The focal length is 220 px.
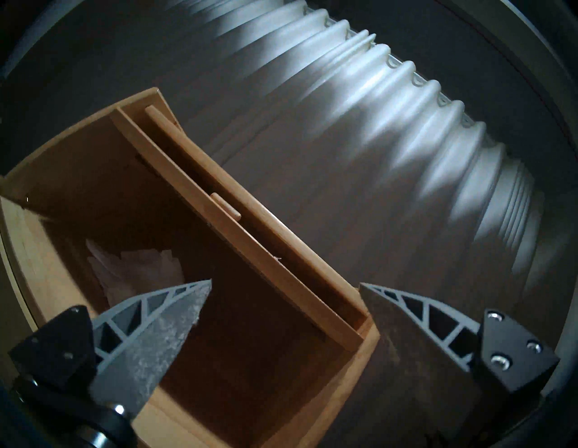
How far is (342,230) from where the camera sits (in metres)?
1.089

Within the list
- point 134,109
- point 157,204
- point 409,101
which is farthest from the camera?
point 409,101

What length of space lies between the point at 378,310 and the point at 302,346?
0.912ft

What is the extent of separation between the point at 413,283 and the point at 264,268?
1.087 m

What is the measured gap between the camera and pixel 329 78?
1321mm

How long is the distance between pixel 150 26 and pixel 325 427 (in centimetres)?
225.2

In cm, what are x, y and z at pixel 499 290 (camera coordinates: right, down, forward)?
(124.6, 40.0, 104.7)

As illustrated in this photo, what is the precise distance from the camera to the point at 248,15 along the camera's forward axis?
139.2 cm

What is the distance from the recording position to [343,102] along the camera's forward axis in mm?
1295

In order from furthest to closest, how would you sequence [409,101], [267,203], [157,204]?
[409,101], [267,203], [157,204]

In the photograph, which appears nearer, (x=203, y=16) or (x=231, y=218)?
(x=231, y=218)

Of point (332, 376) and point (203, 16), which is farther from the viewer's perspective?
point (203, 16)

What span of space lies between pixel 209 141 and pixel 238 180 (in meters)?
0.267

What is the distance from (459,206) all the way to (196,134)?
5.083ft

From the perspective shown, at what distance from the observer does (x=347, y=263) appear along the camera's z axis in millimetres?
1037

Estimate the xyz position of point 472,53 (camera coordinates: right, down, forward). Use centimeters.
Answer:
(138.1, -124.2, 120.3)

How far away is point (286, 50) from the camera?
4.394 ft

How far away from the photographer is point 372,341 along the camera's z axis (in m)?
0.191

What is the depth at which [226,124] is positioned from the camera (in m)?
1.161

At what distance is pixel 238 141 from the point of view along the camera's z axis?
113.8cm

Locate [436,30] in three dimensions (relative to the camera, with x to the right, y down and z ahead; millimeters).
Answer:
(1153, -1468, 1294)

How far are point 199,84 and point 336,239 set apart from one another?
1188mm

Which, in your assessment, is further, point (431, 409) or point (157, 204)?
point (157, 204)
